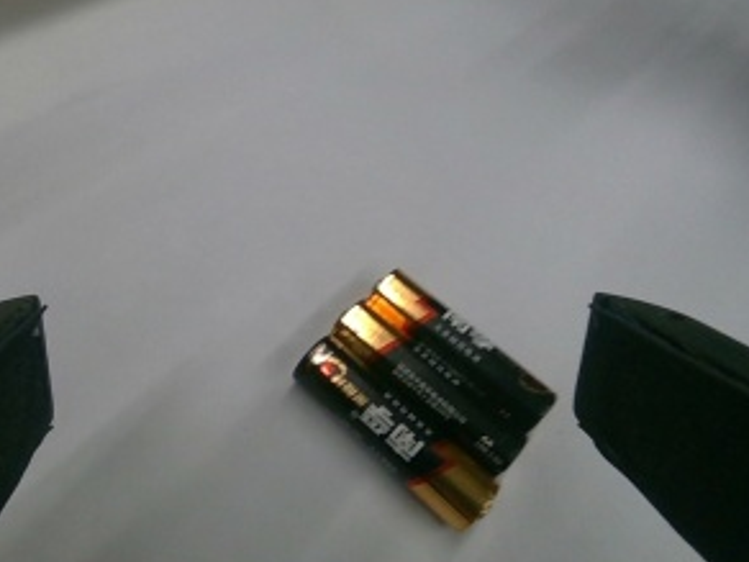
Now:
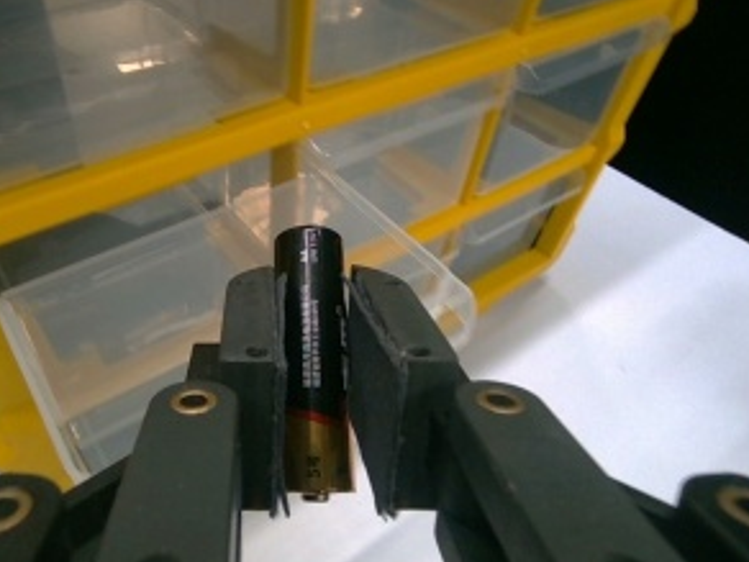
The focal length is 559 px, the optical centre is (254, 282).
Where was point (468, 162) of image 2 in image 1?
out of view
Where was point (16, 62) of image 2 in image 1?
out of view
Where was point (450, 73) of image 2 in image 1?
out of view
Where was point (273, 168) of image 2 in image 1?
out of view
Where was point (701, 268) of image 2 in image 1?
out of view
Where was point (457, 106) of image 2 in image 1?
out of view
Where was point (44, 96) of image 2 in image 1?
out of view
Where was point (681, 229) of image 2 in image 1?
out of view
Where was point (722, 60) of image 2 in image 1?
out of view
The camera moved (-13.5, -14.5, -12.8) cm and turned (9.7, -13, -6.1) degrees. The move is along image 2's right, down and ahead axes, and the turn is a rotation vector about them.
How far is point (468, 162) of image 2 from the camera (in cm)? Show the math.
Match in image 1: out of view, so can't triangulate
Depth ≈ 28.8 cm
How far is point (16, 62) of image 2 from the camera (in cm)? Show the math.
Match in image 1: out of view, so can't triangulate
Depth ≈ 14.3 cm
